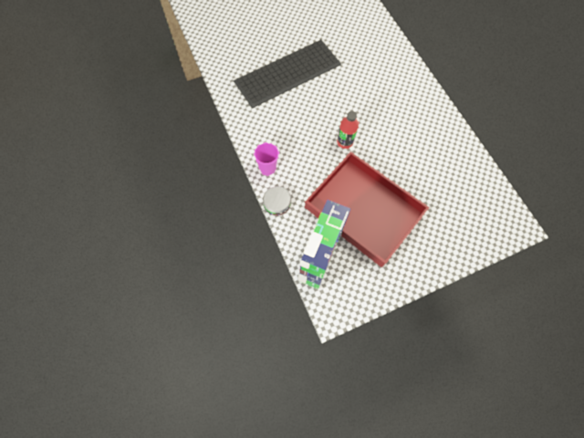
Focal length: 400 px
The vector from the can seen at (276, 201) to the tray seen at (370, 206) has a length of 28.3 centimeters.
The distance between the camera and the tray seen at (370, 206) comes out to 119.6 centimeters.
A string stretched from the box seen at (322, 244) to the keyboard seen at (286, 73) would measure 70.7 centimeters.
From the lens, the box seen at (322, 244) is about 93.1 centimeters away.
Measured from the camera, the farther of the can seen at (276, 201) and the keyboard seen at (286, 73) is the keyboard.
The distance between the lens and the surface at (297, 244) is 115.3 centimeters.
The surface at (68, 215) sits 200.9 centimeters from the camera.
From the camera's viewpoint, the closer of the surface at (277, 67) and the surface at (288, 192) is the surface at (288, 192).
